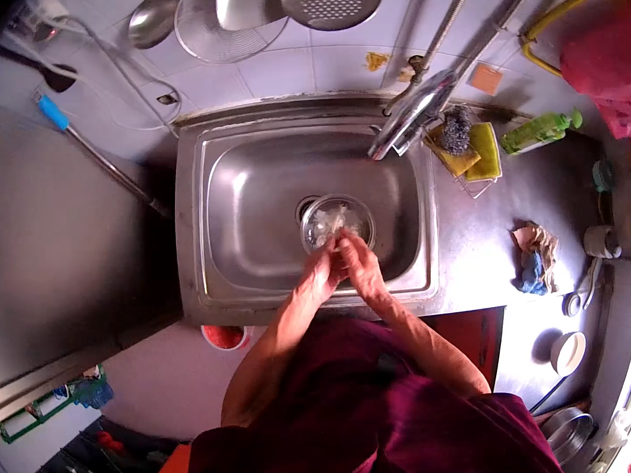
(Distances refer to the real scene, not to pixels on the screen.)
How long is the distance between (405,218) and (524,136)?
0.402 meters

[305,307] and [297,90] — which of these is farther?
[297,90]

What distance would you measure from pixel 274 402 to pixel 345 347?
0.513 feet

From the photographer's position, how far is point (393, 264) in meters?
0.742

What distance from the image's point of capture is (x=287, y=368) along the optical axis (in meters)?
0.388

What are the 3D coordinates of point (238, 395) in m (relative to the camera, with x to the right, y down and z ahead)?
(-0.130, 0.245, 0.363)

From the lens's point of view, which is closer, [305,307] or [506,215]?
[305,307]

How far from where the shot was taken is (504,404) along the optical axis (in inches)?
10.11

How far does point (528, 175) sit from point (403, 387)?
67.8 cm

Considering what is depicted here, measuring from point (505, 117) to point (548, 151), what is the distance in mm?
179

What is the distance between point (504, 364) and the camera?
58.7cm

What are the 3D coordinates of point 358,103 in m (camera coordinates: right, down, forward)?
(0.096, -0.330, 0.609)

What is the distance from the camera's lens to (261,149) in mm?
752

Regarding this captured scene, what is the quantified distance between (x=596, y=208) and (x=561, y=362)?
544 mm

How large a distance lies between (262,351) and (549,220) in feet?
2.732

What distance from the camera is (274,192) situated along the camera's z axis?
30.89 inches

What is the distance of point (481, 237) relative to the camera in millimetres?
586

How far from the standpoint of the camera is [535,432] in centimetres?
18.6

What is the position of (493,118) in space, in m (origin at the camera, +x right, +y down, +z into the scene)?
(0.493, -0.356, 0.603)

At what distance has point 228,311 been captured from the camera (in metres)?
0.636
